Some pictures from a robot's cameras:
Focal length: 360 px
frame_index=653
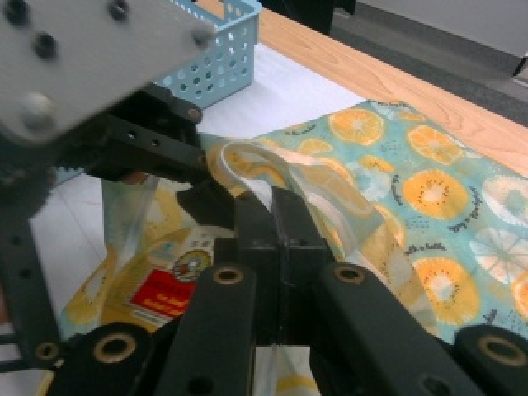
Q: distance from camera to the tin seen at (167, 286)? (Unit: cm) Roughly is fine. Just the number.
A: 15
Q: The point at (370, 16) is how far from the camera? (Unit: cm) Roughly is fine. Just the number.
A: 176
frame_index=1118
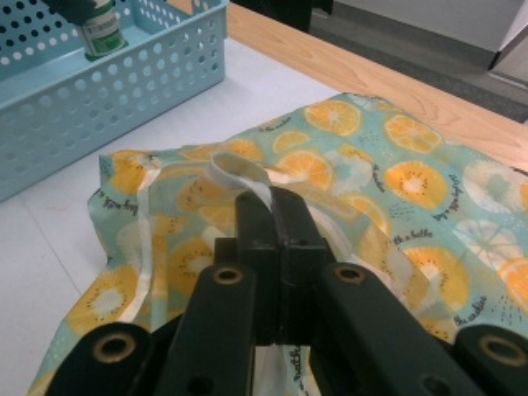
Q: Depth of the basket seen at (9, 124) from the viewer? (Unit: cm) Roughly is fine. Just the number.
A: 25
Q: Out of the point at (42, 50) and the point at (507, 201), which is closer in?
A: point at (507, 201)
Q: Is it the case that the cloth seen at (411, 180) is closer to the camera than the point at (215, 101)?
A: yes
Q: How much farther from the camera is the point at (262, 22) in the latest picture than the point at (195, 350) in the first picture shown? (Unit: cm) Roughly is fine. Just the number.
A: 45
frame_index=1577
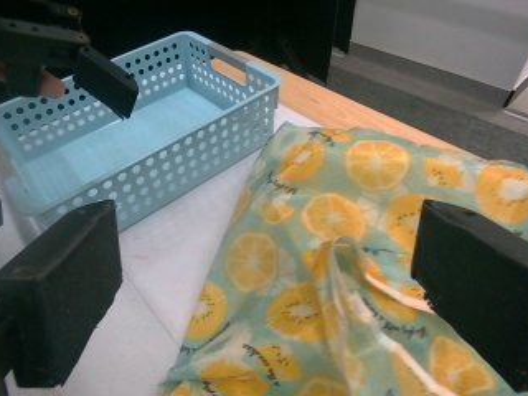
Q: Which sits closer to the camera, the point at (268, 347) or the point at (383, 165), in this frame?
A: point at (268, 347)
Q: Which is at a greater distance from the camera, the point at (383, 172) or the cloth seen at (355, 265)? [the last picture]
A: point at (383, 172)
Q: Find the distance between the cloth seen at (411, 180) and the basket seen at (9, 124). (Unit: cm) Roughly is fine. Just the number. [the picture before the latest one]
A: 31
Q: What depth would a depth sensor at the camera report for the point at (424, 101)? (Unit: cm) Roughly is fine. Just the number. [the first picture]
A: 41
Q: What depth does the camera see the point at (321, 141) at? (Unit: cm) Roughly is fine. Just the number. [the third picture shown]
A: 32
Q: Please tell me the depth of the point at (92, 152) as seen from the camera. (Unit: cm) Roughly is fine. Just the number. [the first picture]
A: 11
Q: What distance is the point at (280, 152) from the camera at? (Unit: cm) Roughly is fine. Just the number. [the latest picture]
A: 34
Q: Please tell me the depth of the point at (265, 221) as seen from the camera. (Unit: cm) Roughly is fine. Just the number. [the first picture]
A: 12
